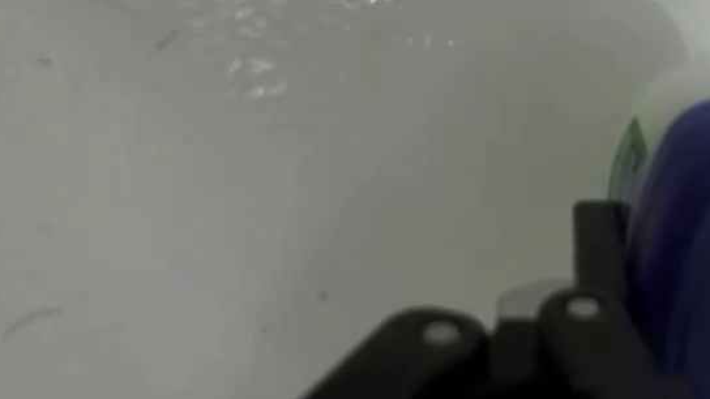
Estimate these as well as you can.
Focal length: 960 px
camera depth of pixel (597, 297) (inches): 4.9
pixel (572, 326) depth (inches): 4.7
pixel (330, 380) z distance from camera (inches): 4.5
d(pixel (617, 279), pixel (597, 297)) (inches): 0.5
nearer to lens (pixel (617, 279) / pixel (456, 359)): pixel (456, 359)
